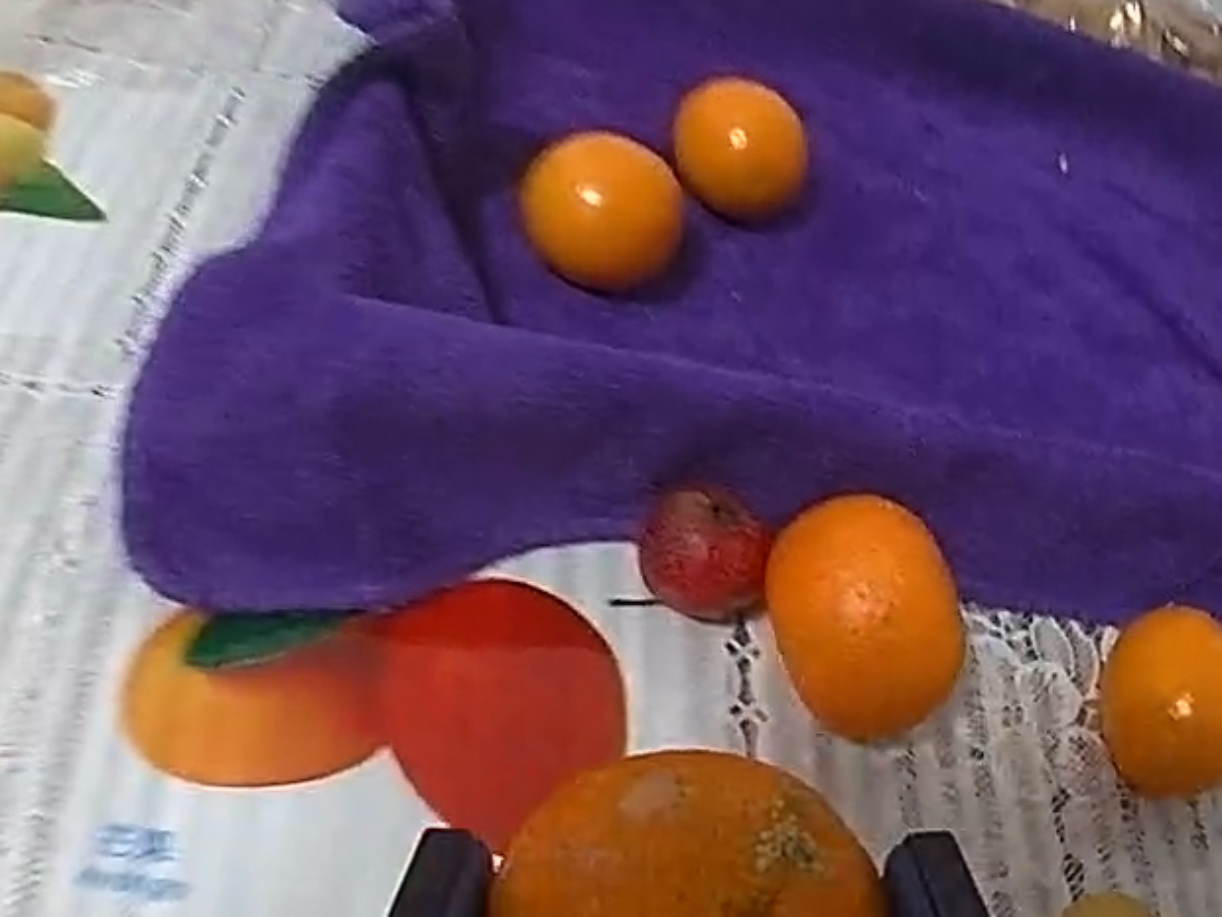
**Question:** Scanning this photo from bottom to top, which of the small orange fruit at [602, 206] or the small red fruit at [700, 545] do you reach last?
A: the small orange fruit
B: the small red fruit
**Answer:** A

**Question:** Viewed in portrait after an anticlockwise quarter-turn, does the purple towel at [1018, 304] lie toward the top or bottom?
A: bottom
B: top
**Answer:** B

